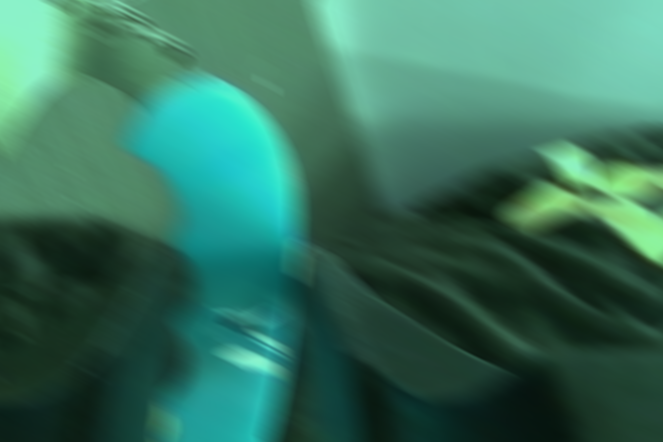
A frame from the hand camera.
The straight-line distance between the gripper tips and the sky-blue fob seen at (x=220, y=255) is 1.1 cm.
